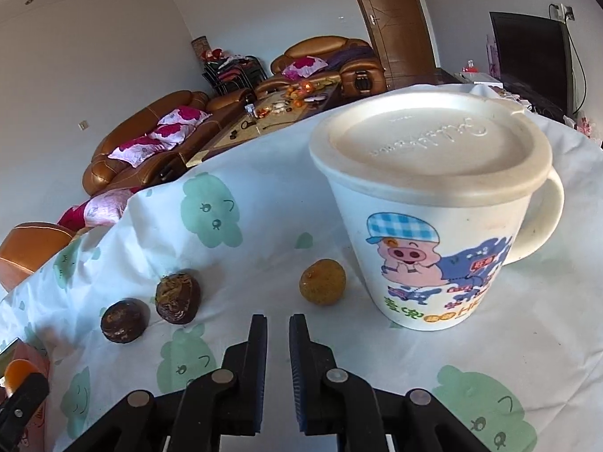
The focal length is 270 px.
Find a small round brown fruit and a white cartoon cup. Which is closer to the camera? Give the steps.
Small round brown fruit: at (321, 284), depth ~ 15.3 cm
White cartoon cup: at (435, 178), depth ~ 6.2 cm
Comparison: 6.2 < 15.3
Answer: white cartoon cup
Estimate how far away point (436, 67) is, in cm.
276.8
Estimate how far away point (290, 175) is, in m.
0.19
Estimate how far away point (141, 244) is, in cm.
20.7
